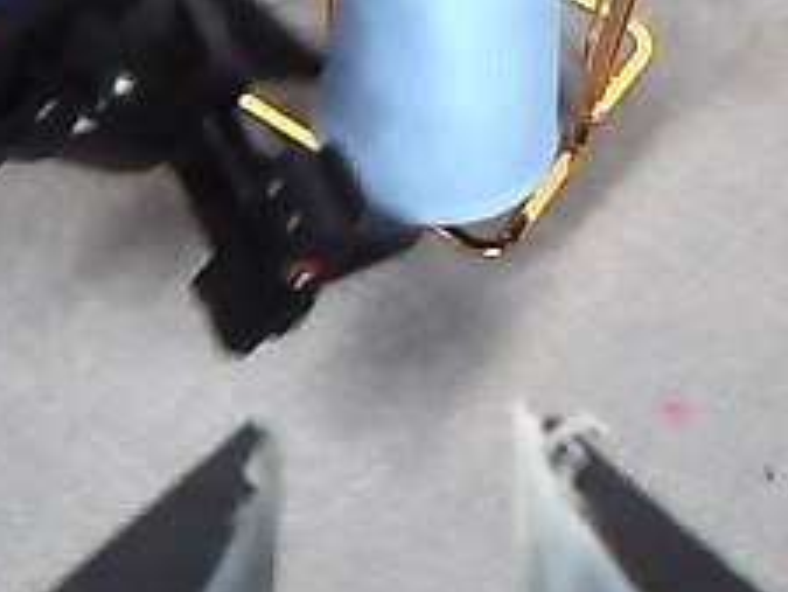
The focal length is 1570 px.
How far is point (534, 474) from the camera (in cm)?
12.6
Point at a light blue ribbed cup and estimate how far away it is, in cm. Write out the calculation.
Location: (443, 75)
Endpoints: (337, 22), (558, 22)
Size in pixels = 558 − 337 = 221 px
Real size ≈ 6.5 cm
Distance from the camera = focal length × real size ÷ size in pixels = 1570 × 6.5 ÷ 221 = 46.2 cm
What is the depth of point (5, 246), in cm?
52.4
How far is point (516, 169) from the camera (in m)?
0.503
